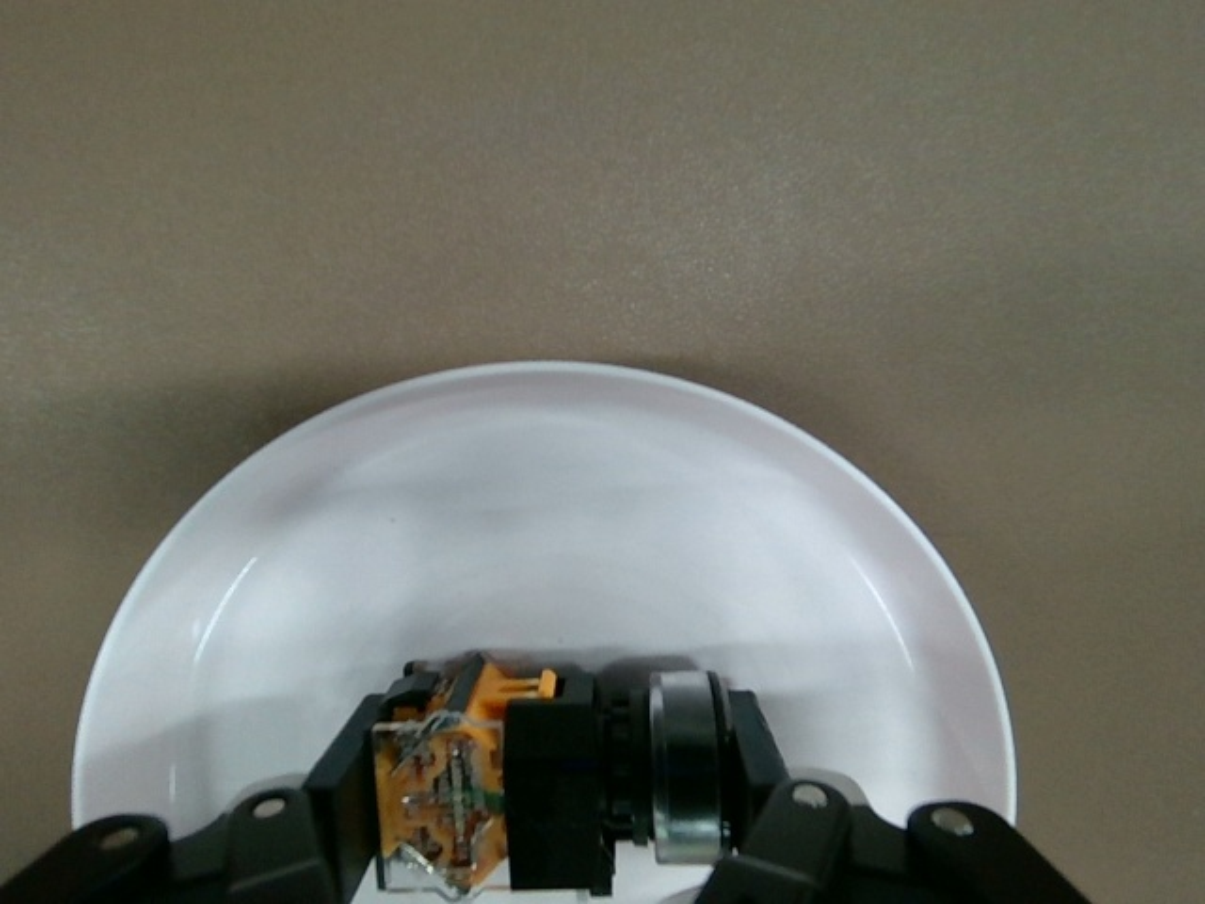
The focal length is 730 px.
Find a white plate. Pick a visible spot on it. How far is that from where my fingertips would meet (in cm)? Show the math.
Where the fingertips would meet: pixel (558, 720), depth ≈ 16.4 cm
White plate: pixel (592, 516), depth ≈ 14.8 cm
Ahead = object depth - fingertip depth = 14.8 - 16.4 = -1.6 cm
Right of the fingertips ≈ 0.8 cm
Down from the fingertips ≈ -4.7 cm
Total distance = √(ahead² + right² + down²) = √((-1.6)² + 0.8² + (-4.7)²) = 5.0 cm
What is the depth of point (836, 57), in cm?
14.3
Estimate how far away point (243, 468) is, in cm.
13.3
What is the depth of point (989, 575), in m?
0.160
